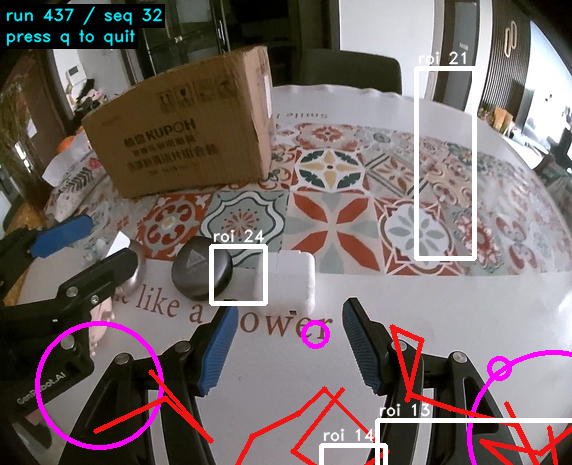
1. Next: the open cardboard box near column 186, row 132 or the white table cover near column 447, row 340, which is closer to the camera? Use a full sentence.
In this photo, of the open cardboard box near column 186, row 132 and the white table cover near column 447, row 340, the one closer to the camera is the white table cover.
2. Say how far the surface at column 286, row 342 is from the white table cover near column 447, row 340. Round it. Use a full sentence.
Measured in 3D, the distance from the surface at column 286, row 342 to the white table cover near column 447, row 340 is 0.13 m.
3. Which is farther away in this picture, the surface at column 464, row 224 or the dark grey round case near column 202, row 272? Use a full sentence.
Looking at the surface at column 464, row 224 and the dark grey round case near column 202, row 272, the one further back is the surface at column 464, row 224.
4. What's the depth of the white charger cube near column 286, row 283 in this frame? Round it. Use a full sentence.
From where the picture was taken, the white charger cube near column 286, row 283 is about 0.15 m away.
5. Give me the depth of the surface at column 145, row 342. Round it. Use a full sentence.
The range from the camera to the surface at column 145, row 342 is 0.15 m.
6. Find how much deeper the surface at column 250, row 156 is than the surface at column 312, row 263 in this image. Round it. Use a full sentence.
Compared with the surface at column 312, row 263, the surface at column 250, row 156 is farther from the lens by 0.06 m.
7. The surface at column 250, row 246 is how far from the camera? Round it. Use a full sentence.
The camera is separated from the surface at column 250, row 246 by 0.20 m.
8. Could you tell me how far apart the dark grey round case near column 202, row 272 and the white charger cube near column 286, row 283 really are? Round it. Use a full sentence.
The dark grey round case near column 202, row 272 and the white charger cube near column 286, row 283 are 0.07 m apart.
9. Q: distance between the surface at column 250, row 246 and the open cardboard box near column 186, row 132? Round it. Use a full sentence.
The open cardboard box near column 186, row 132 lies at a distance from the surface at column 250, row 246 of about 0.14 m.
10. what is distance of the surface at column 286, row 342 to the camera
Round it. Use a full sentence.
The depth at the surface at column 286, row 342 is 0.15 m.
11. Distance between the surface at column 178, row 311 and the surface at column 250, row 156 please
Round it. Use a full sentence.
A straight line from the surface at column 178, row 311 to the surface at column 250, row 156 would be 0.17 m long.
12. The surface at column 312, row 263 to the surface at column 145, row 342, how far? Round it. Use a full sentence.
From the surface at column 312, row 263 to the surface at column 145, row 342 it is 0.16 m.
